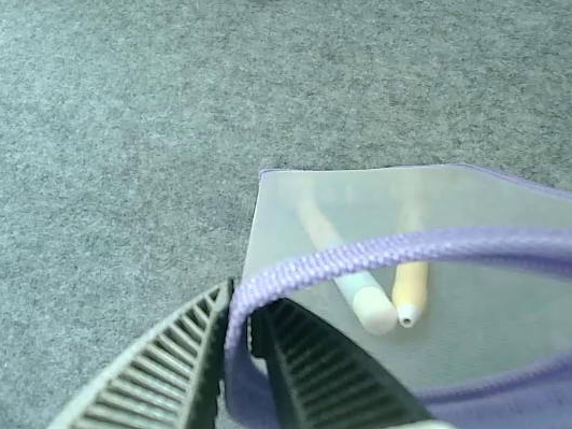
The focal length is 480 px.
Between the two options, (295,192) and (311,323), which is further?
(295,192)

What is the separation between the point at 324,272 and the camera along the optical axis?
10.7 centimetres

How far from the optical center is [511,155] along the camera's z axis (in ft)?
1.00

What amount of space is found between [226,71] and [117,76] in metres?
0.08

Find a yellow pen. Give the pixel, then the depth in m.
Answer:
(413, 286), 0.250 m

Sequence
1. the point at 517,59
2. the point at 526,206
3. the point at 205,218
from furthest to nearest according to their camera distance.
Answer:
the point at 517,59, the point at 205,218, the point at 526,206

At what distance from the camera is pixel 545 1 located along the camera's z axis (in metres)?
0.36

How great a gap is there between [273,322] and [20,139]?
1.022ft

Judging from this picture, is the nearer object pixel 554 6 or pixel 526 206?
pixel 526 206

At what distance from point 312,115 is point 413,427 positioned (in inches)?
10.80

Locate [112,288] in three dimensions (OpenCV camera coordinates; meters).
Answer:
(-0.105, 0.045, 0.291)

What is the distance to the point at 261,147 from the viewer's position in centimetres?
32.6

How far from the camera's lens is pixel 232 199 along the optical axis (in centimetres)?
31.1

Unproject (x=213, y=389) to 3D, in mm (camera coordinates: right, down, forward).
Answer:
(-15, 37, 103)

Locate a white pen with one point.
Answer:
[346, 282]

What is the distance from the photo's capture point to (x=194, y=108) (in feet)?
1.14

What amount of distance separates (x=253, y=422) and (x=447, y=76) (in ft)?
0.94

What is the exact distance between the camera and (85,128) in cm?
34.8

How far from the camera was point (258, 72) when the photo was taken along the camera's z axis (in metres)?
0.36
